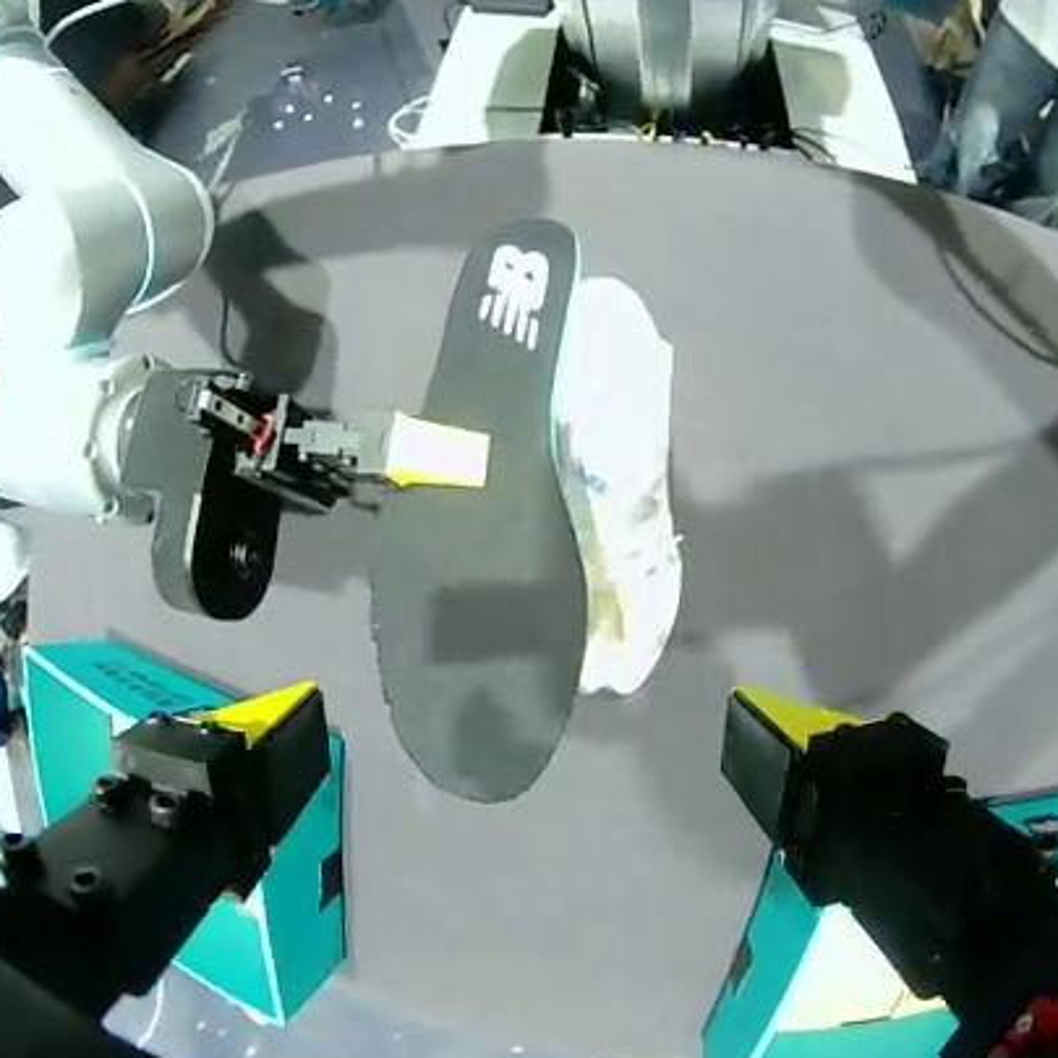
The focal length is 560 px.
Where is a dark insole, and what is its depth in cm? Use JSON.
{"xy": [479, 596], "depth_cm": 21.1}
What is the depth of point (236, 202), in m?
0.559
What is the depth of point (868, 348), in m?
0.413
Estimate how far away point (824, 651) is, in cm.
39.1
